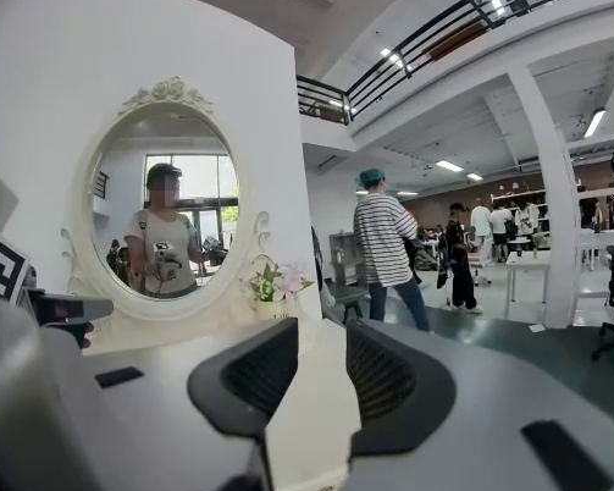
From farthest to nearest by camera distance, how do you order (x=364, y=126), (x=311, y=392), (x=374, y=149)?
(x=374, y=149) > (x=364, y=126) > (x=311, y=392)

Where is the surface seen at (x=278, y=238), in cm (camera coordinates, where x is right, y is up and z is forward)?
(-8.9, 2.1, 58.2)

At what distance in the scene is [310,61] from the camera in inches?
118.88

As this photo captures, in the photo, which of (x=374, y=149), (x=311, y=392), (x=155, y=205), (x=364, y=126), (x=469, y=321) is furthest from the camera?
(x=374, y=149)

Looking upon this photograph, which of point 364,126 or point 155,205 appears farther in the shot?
point 364,126

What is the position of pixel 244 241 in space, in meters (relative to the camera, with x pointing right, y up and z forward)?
(-0.177, 0.011, 0.516)

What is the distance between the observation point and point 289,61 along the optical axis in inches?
24.57

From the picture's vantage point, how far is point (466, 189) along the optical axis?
4.018 metres

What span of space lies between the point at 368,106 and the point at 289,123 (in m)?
2.664

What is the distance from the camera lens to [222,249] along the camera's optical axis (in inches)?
20.12

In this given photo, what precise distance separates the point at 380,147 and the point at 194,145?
9.916ft

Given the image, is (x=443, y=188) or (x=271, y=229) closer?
(x=271, y=229)

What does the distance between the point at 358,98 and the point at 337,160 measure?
1259 mm

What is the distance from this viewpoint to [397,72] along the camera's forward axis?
1820 mm

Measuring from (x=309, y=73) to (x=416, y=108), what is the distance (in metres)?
3.254

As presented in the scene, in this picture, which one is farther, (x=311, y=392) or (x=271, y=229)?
(x=271, y=229)

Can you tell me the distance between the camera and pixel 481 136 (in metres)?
2.167

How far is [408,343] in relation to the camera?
7.0cm

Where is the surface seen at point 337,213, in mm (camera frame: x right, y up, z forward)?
(702, 744, 4174)

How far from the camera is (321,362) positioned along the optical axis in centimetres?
44.0

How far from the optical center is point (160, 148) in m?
0.435

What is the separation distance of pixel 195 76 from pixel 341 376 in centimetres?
99.0

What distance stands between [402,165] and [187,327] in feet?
14.882
